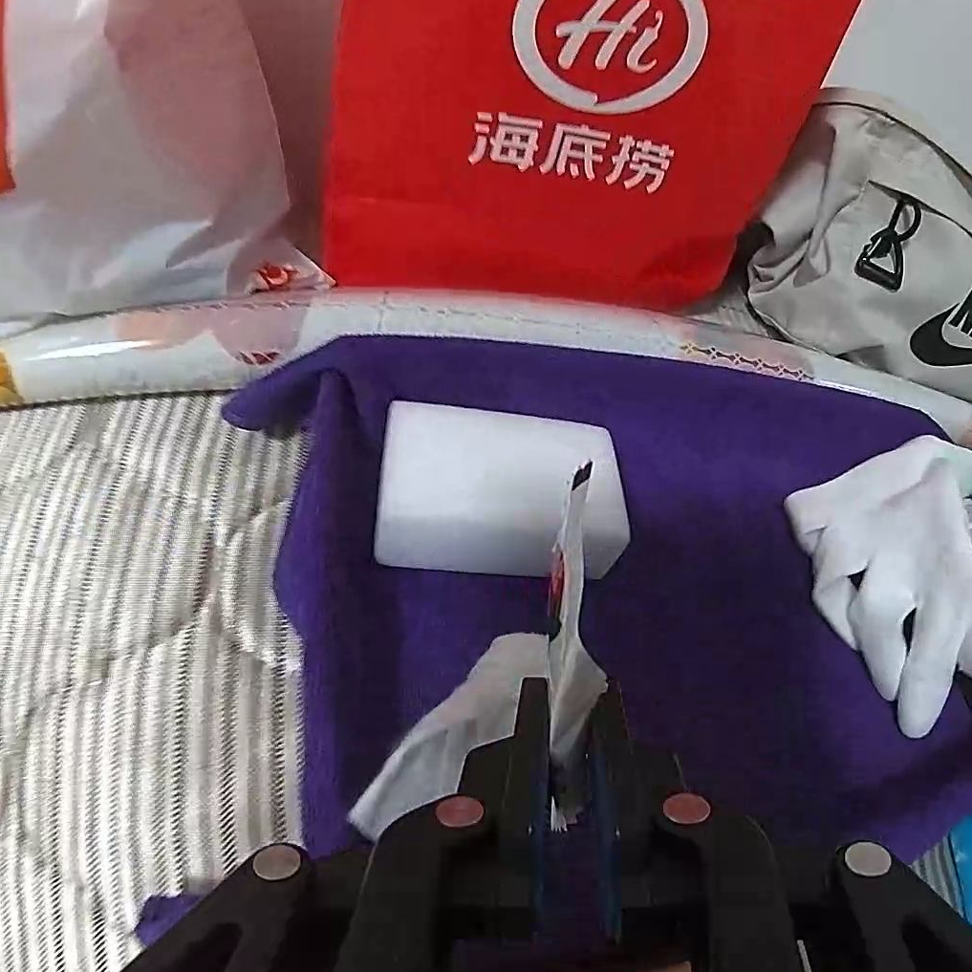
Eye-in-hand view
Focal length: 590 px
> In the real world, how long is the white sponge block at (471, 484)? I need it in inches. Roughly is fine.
3 in
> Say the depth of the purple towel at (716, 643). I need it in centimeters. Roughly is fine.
21 cm
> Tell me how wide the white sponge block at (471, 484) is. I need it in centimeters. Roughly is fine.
6 cm
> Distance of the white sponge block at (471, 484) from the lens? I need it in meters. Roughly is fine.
0.18 m
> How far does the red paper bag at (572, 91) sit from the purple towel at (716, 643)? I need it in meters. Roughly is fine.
0.24 m
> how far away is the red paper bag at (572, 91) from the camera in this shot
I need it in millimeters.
200 mm
